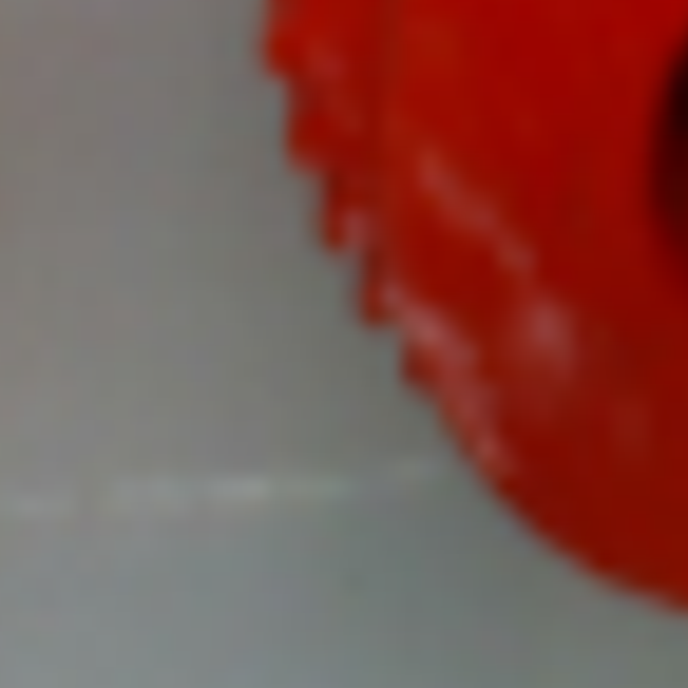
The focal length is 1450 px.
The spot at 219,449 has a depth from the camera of 24.2 cm.
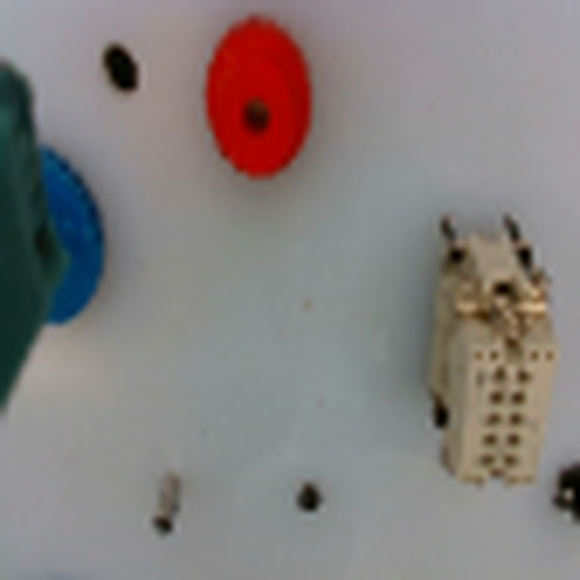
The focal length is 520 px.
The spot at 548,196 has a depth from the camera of 23.1 cm.
